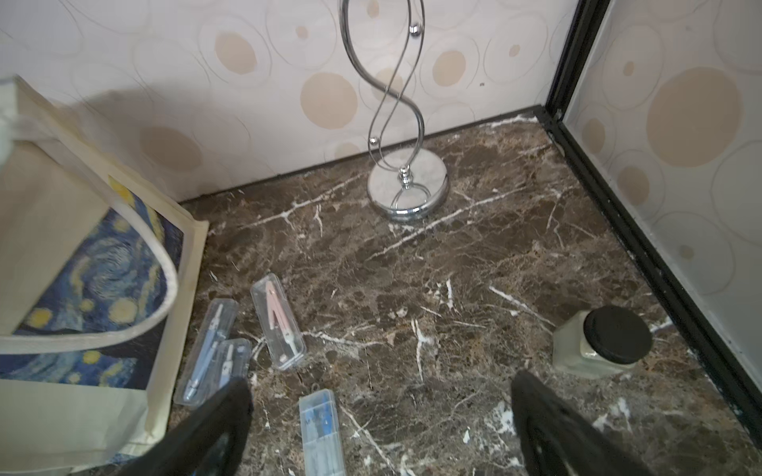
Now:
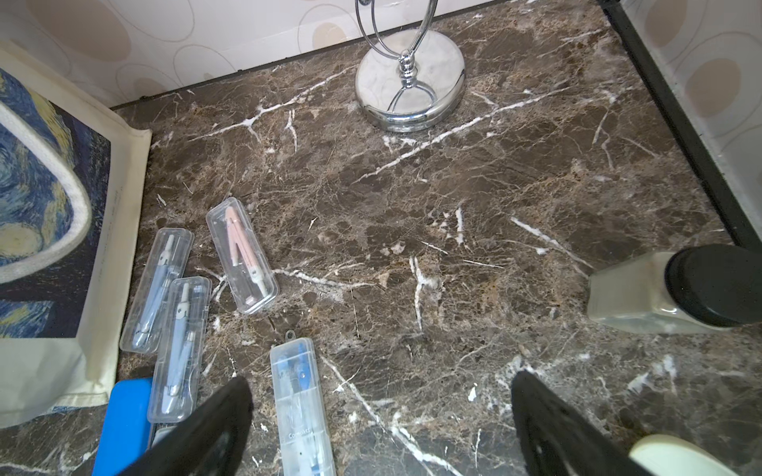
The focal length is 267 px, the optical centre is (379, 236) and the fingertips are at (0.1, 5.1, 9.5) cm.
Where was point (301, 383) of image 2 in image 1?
[324, 429]
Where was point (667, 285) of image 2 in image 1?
[586, 335]
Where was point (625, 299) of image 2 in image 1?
[570, 348]
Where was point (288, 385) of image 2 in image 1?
[313, 431]
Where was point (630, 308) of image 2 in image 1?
[572, 355]
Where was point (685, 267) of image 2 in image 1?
[593, 321]
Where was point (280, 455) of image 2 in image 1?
out of view
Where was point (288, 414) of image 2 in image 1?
[313, 456]
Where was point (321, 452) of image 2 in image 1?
out of view
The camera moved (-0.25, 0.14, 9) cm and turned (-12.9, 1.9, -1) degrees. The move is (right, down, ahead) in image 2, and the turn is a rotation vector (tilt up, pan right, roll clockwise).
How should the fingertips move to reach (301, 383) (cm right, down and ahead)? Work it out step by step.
Same point in image 1: (324, 429)
Lens distortion: small, but non-square pixels can throw off triangulation
Depth by eye ≈ 25.6 cm
Right of the camera ≈ -7.5 cm
Down from the camera ≈ 13.2 cm
Offset = (right, down, depth) − fingertips = (-7.5, 13.2, 25.6) − (0.1, 5.1, 9.5) = (-7.6, 8.1, 16.1) cm
If I closed now, would that point be between the fingertips? no
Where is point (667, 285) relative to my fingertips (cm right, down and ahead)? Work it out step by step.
Same point in image 1: (586, 335)
Lens distortion: small
With the camera's turn undone = (586, 335) rotated by (12.9, -1.9, 1) degrees = (560, 273)
Disparity in x = 560 − 667 = -107 px
Pixels from centre = 560 − 379 = 181 px
Depth = (focal length × move right − pixels from centre × move ahead) / disparity = (267 × (-0.25) − 181 × 9) / (-107) = (-66.75 − 1629) / (-107) = -1695.75 / (-107) = 15.8 cm
Right of the camera ≈ 17.1 cm
Down from the camera ≈ 2.7 cm
Offset = (right, down, depth) − fingertips = (17.1, 2.7, 15.8) − (0.1, 5.1, 9.5) = (17.0, -2.4, 6.3) cm
If I closed now, would that point be between the fingertips? no
